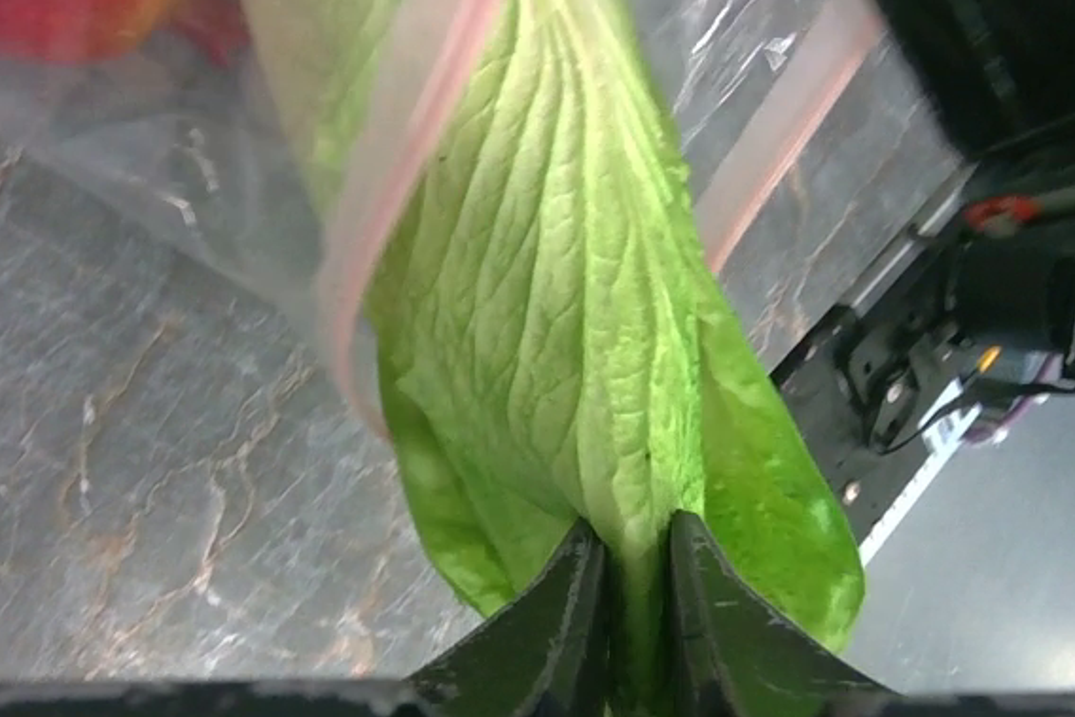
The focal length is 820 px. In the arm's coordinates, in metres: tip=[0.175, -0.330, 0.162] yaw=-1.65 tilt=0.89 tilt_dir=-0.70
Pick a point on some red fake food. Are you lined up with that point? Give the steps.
Red fake food: at (42, 16)
Where the gripper would land if lowered vertically: (375, 412)
Error right in the image ≈ -0.077 m
Error up in the image ≈ 0.109 m
Image right, in the arm's axes = (cos(yaw), sin(yaw)) = (cos(-1.65), sin(-1.65)) = (-0.079, -0.997)
Image up, in the arm's axes = (-sin(yaw), cos(yaw)) = (0.997, -0.079)
Move = error right * image right + error up * image up = -0.077 * (-0.079, -0.997) + 0.109 * (0.997, -0.079) = (0.115, 0.068) m
Target = tip + move = (0.175, -0.330) + (0.115, 0.068) = (0.290, -0.262) m
Distance to move = sqrt(0.115^2 + 0.068^2) = 0.134 m
Lined up (within 0.02 m)? 0.134 >= 0.02, so no
